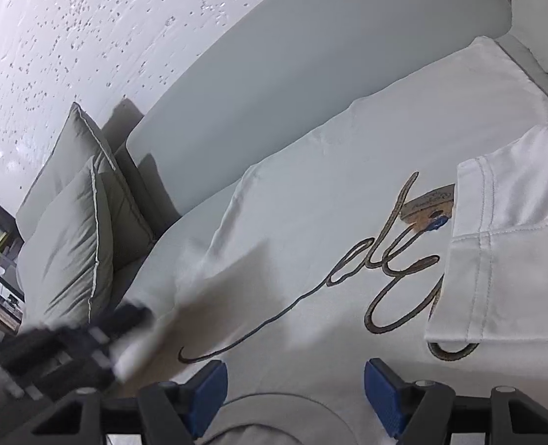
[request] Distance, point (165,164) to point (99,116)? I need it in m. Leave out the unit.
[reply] 0.364
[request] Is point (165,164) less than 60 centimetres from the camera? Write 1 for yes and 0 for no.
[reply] 0
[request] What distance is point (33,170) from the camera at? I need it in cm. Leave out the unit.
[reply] 125.4
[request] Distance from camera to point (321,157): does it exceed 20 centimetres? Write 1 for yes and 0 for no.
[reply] 1
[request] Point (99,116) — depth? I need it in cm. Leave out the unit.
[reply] 98.6
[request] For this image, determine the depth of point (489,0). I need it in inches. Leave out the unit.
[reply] 15.5
